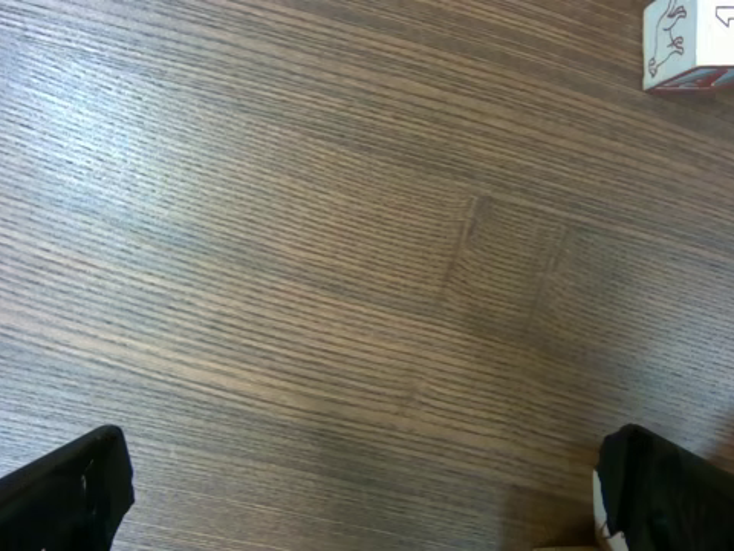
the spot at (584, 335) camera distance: 19.1 cm
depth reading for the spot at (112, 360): 17.7 cm
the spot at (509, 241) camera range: 18.6 cm
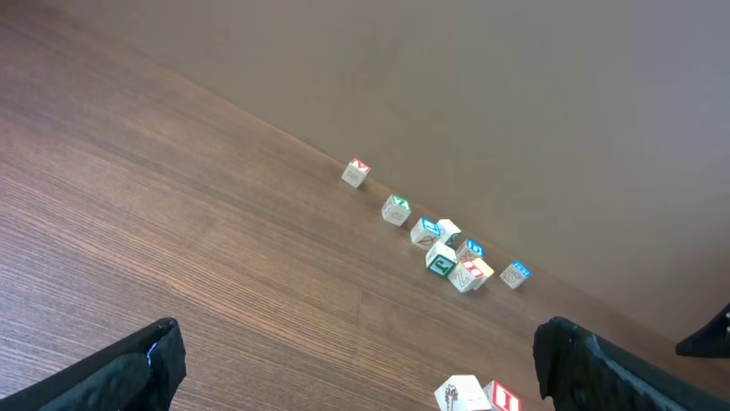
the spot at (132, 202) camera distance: 32.2 cm
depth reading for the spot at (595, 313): 68.1 cm
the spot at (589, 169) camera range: 61.3 cm
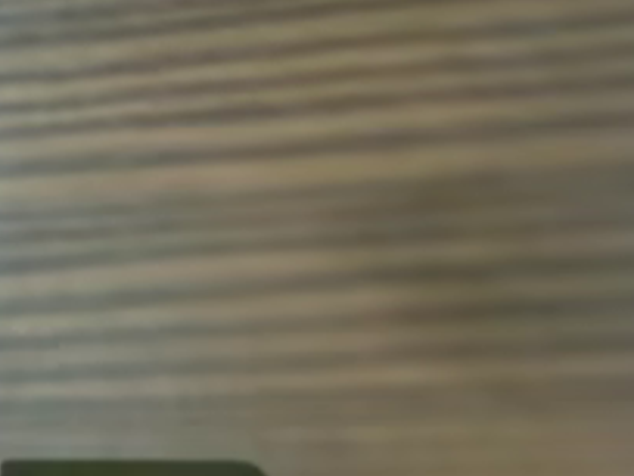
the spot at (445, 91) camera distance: 16.5 cm
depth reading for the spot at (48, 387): 19.6 cm
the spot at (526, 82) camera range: 16.4 cm
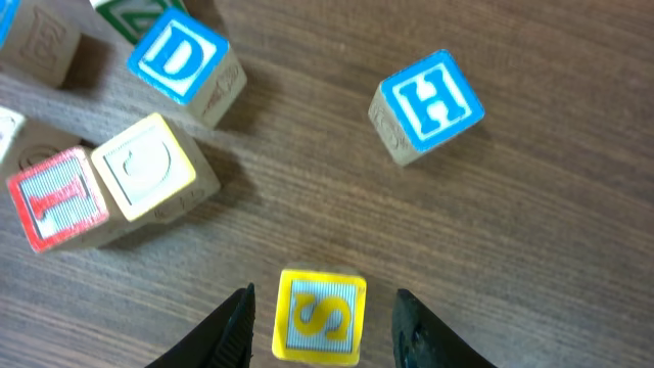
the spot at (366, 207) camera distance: 14.8 cm
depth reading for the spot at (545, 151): 15.3 cm
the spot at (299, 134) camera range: 15.2 cm
